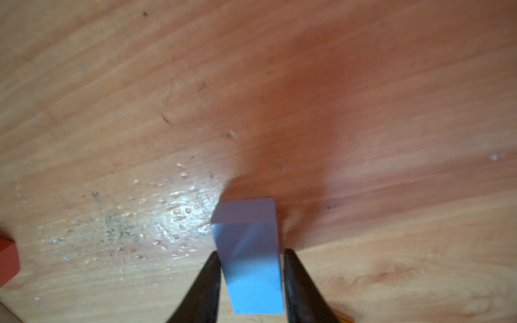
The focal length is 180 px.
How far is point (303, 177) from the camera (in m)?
0.084
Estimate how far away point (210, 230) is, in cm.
10.0
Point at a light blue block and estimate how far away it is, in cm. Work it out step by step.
Position in the image: (245, 231)
Opposite edges: (220, 260), (279, 255)
Size in the image = √((279 - 220)² + (260 - 255)²) = 59 px
True size ≈ 2.8 cm
Distance from the camera = focal length · true size / size in the image = 180 · 2.8 / 59 = 8.5 cm
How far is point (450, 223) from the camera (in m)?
0.087
